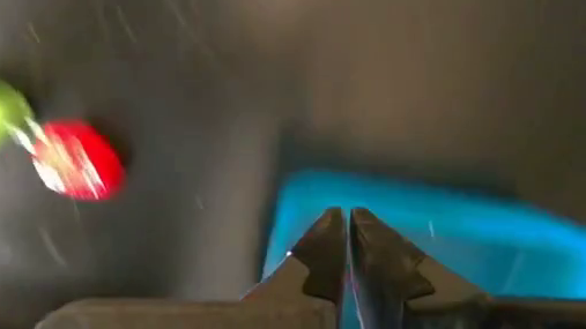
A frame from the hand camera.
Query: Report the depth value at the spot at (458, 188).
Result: 23.1 centimetres
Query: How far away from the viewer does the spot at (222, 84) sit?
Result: 20.1 centimetres
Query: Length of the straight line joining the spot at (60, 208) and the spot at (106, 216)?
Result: 2.4 centimetres
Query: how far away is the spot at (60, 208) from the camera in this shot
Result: 21.6 centimetres
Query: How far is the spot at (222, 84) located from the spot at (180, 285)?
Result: 12.7 centimetres
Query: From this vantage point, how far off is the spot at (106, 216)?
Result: 22.0 centimetres
